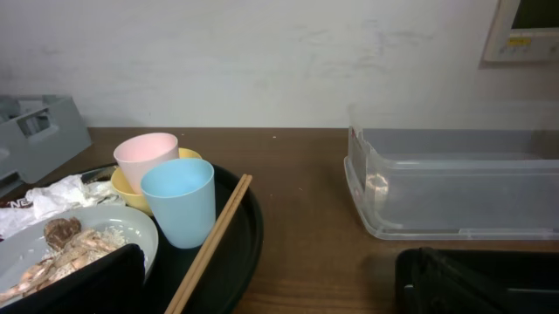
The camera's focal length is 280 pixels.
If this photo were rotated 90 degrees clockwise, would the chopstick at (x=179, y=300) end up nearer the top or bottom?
Top
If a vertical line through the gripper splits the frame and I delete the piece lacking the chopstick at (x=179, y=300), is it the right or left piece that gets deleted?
Right
